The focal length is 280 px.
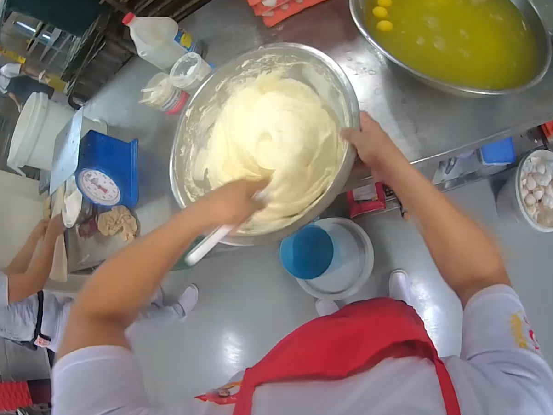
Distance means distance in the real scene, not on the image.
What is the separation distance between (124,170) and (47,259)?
2.040 feet

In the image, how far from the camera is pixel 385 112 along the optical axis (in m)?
0.557

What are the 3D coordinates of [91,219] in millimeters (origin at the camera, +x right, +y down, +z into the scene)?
(-721, 53, 935)

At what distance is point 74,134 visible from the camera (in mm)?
662

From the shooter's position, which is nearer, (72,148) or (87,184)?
(72,148)

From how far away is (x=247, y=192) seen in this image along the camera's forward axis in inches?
16.16

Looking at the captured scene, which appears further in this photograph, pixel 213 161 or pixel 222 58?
pixel 222 58

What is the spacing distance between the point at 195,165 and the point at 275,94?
25.0 centimetres

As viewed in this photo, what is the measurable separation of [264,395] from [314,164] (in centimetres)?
41.0

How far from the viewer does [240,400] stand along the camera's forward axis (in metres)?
0.200

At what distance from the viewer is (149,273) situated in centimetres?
31.1

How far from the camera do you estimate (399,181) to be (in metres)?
0.361

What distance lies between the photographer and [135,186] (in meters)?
0.843

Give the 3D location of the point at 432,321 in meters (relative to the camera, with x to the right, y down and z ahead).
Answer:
(0.834, 0.593, 1.233)

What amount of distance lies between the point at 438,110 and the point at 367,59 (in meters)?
0.214

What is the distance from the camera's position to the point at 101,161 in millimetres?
762

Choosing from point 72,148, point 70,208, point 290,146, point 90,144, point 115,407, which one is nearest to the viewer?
point 115,407

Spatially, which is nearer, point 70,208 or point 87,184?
point 87,184

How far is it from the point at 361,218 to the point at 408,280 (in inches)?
15.57

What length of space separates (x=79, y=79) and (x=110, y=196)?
2.769ft

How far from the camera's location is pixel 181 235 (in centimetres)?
35.0

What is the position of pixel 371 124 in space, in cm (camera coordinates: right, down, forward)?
(14.8, -12.5, 40.3)

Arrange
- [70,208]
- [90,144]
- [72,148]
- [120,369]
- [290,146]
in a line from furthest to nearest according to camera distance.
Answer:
[70,208] > [90,144] > [72,148] > [290,146] > [120,369]
